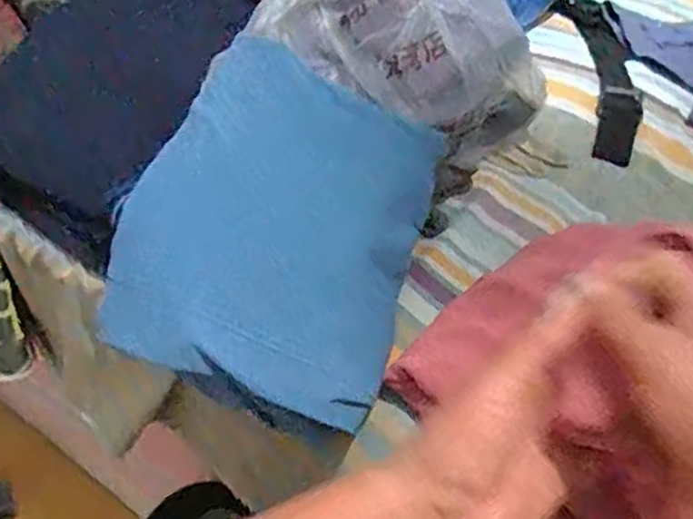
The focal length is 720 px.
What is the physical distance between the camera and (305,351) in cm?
47.1

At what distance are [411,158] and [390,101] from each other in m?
0.057

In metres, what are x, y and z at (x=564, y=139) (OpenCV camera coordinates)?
(0.224, -0.124, 0.731)

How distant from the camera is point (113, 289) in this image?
1.632 feet

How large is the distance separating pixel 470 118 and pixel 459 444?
1.240ft

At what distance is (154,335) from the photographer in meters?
0.474

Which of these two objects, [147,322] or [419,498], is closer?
[419,498]

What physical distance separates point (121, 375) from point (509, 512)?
0.489m

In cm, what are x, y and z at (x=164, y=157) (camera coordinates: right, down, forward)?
(-13.2, -7.5, 52.8)

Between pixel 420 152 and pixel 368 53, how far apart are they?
0.314 ft

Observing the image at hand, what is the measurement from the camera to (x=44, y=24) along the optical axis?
742 mm

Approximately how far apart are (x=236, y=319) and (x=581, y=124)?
0.468 metres

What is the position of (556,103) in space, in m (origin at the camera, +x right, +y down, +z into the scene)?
(0.223, -0.166, 0.759)

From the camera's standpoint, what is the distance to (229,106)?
0.548 m

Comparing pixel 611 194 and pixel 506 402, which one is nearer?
pixel 506 402

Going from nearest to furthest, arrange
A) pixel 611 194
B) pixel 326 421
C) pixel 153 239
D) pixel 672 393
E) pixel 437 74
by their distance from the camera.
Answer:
1. pixel 672 393
2. pixel 326 421
3. pixel 153 239
4. pixel 437 74
5. pixel 611 194

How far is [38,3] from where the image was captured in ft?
2.424

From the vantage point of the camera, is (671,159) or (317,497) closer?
(317,497)

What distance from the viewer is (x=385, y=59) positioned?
23.82 inches

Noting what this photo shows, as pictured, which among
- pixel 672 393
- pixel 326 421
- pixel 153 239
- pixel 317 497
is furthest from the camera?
pixel 153 239

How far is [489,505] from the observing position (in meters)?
0.321

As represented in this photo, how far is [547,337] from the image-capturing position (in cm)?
32.5

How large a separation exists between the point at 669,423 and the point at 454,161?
1.376 feet
